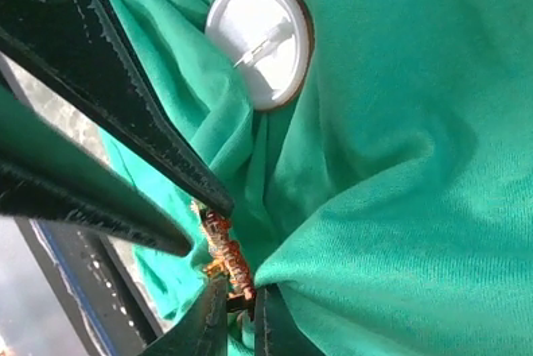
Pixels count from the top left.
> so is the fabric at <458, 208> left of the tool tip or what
nope
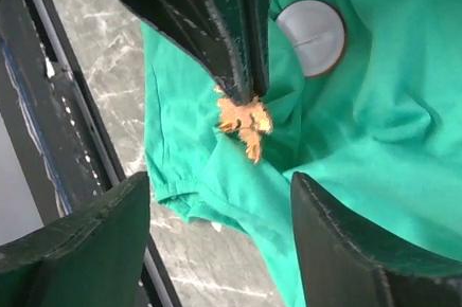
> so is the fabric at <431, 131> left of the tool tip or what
nope
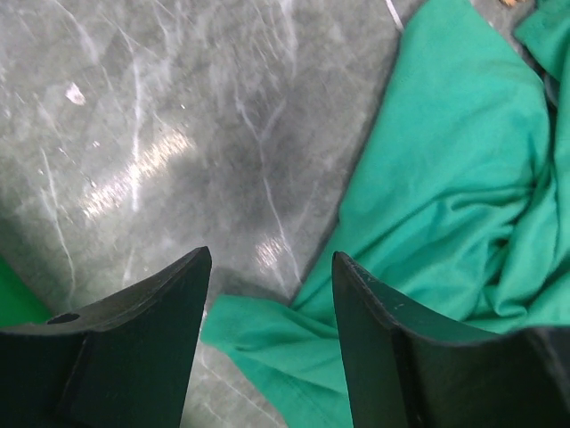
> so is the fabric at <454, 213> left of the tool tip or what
nope
